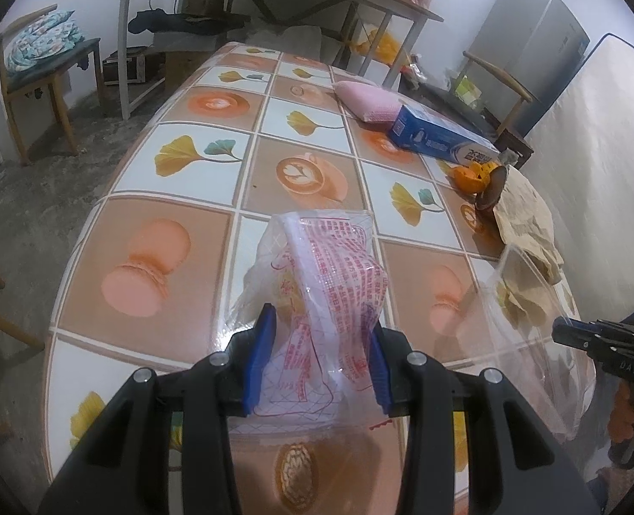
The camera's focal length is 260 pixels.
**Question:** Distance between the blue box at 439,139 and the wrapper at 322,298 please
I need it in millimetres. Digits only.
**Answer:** 296

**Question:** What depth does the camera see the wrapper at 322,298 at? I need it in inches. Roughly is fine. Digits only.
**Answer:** 4

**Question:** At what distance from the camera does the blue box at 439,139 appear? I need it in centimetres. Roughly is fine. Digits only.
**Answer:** 29

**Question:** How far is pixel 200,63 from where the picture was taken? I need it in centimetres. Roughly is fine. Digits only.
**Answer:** 78

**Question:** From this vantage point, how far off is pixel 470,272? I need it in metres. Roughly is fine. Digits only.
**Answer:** 0.20

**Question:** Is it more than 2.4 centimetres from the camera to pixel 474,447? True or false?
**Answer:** true

